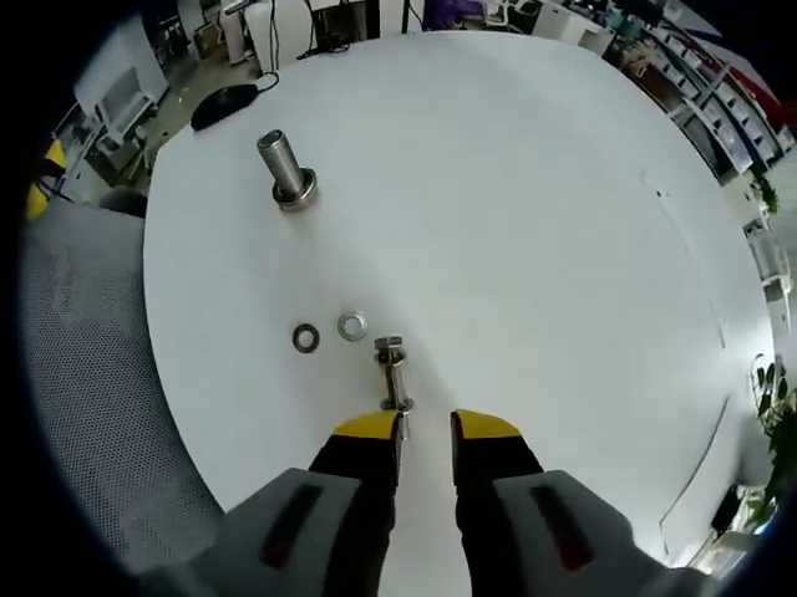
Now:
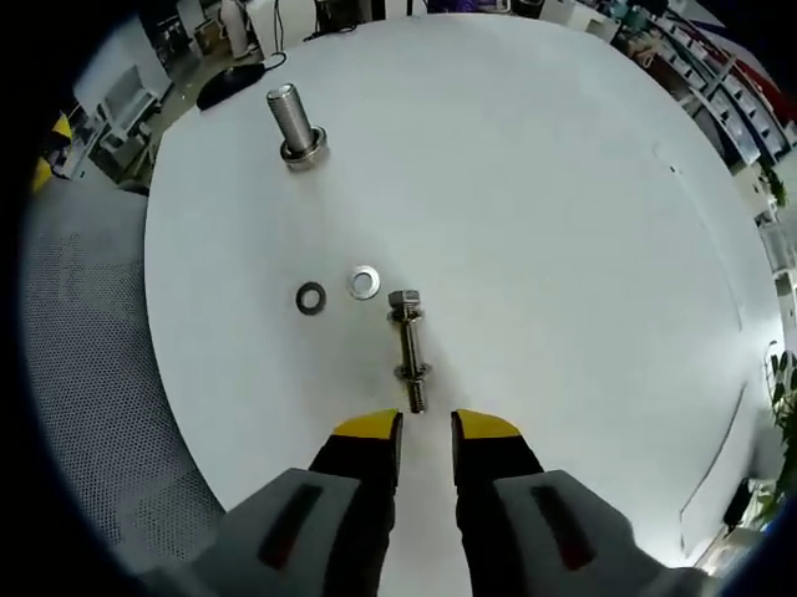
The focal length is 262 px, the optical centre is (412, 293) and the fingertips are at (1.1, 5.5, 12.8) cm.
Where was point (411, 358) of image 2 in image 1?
[395, 394]
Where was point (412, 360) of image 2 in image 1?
[396, 395]
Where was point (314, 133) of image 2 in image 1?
[304, 175]
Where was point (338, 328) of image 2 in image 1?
[330, 366]
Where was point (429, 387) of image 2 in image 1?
[413, 418]
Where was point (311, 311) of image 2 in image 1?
[306, 350]
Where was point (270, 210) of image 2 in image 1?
[265, 249]
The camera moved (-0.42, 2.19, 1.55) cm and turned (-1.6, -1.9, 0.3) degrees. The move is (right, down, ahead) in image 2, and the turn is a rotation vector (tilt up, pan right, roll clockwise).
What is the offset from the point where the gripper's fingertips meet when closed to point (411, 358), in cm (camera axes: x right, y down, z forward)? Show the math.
Same point in image 1: (395, 394)
Lens distortion: too large to triangulate
Depth ≈ 13.4 cm
Right of the camera = (x − centre x) × depth / focal length = (411 − 412) × 13.4 / 262 = -0.1 cm
Down from the camera = (y − centre y) × depth / focal length = (358 − 293) × 13.4 / 262 = 3.3 cm
Offset = (right, down, depth) − fingertips = (-0.1, 3.3, 13.4) − (1.1, 5.5, 12.8) = (-1.2, -2.2, 0.6) cm
Between the fingers? no
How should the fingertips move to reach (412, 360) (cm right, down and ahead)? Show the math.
Same point in image 1: (396, 395)
Lens distortion: too large to triangulate
Depth ≈ 13.4 cm
Right of the camera = (x − centre x) × depth / focal length = (412 − 412) × 13.4 / 262 = 0.0 cm
Down from the camera = (y − centre y) × depth / focal length = (360 − 293) × 13.4 / 262 = 3.4 cm
Offset = (right, down, depth) − fingertips = (0.0, 3.4, 13.4) − (1.1, 5.5, 12.8) = (-1.1, -2.1, 0.6) cm
Between the fingers? no
